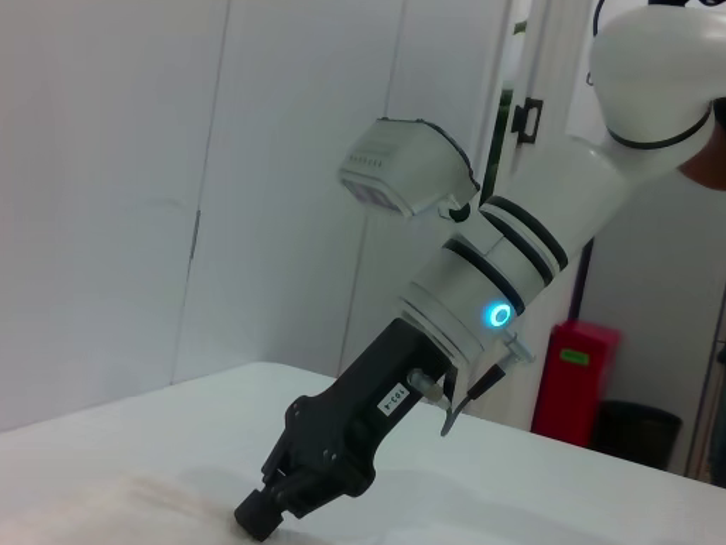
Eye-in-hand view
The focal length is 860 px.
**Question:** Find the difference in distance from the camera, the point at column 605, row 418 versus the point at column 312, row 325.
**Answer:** About 199.8 cm.

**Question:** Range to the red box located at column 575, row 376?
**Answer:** About 296.4 cm.

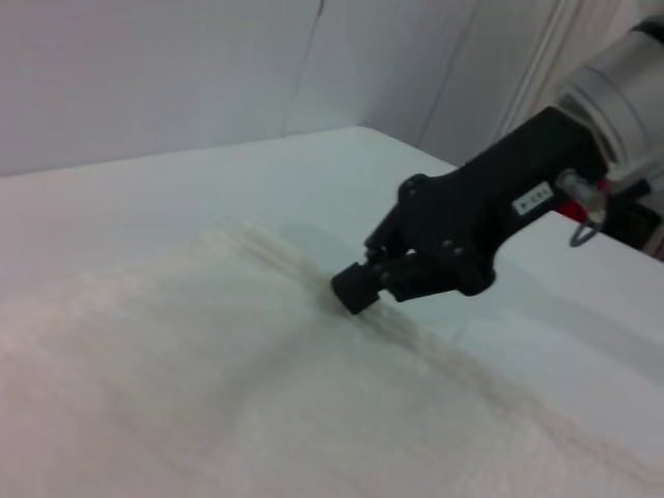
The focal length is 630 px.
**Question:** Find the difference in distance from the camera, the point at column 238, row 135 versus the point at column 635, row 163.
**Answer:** About 28.1 cm.

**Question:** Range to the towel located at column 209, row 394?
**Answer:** About 26.5 cm.

